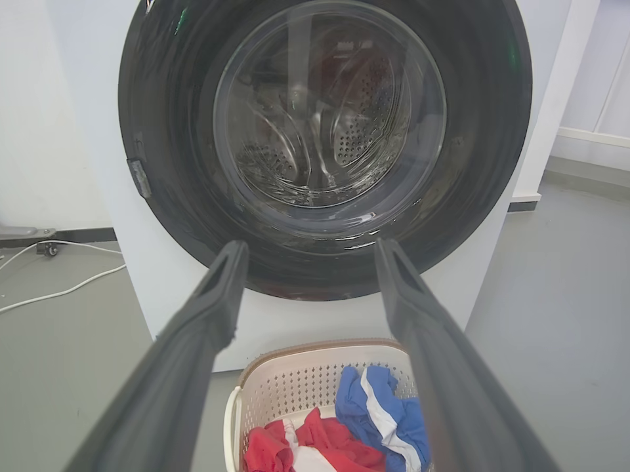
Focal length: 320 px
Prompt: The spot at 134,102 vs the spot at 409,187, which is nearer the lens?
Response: spot at 134,102

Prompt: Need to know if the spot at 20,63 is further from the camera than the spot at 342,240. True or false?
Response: true

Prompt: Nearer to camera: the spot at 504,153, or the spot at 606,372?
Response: spot at 504,153

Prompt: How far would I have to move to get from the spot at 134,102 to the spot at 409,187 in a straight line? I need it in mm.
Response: 368

